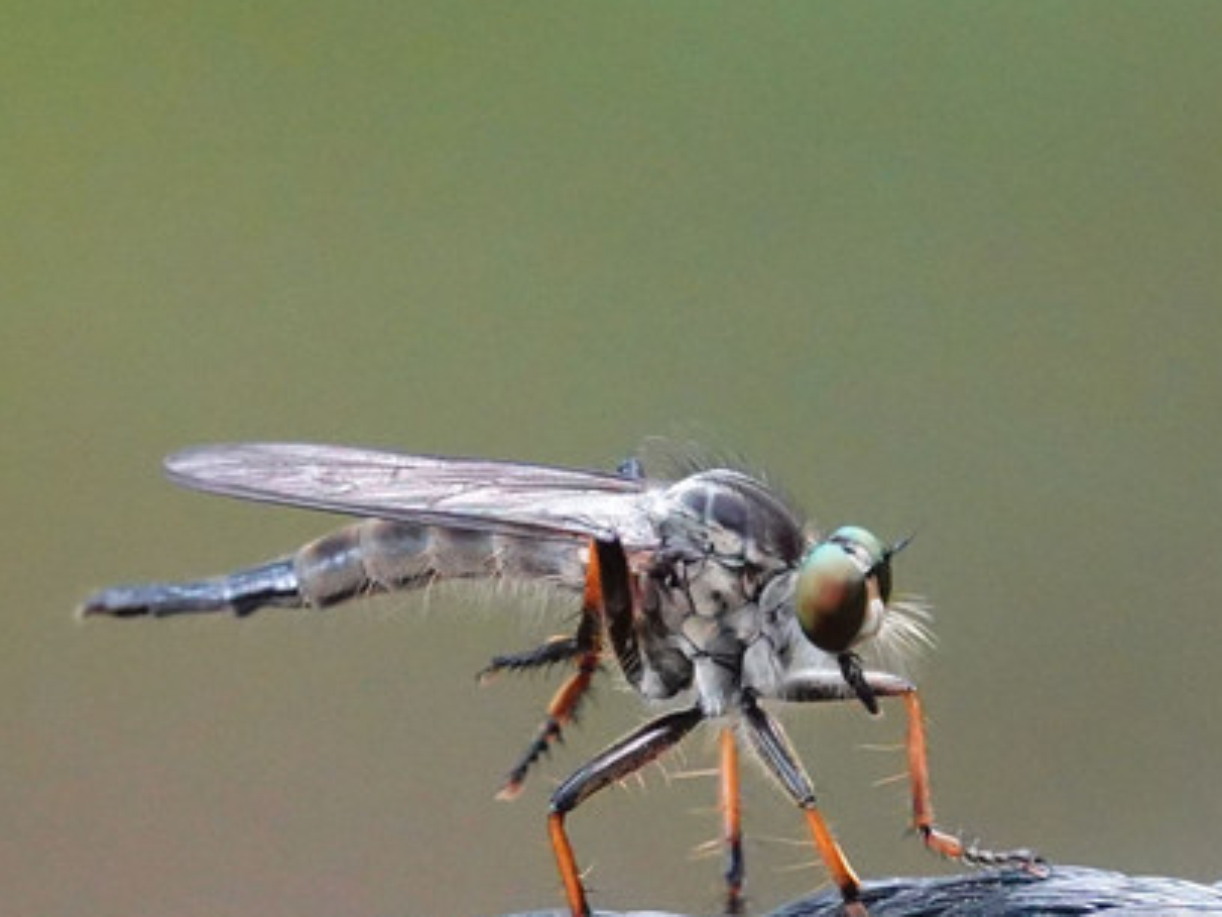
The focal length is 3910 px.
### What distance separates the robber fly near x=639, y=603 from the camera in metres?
0.07 m.

